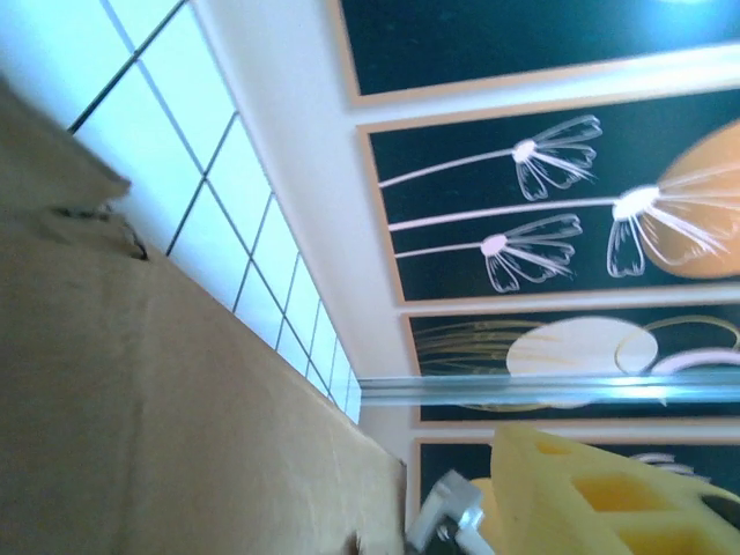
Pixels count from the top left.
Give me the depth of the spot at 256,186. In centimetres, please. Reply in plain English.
It's about 46.8 cm away.

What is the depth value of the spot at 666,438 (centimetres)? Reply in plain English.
I'd say 79.7 cm.

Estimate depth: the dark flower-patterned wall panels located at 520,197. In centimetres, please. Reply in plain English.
Its depth is about 54.3 cm.

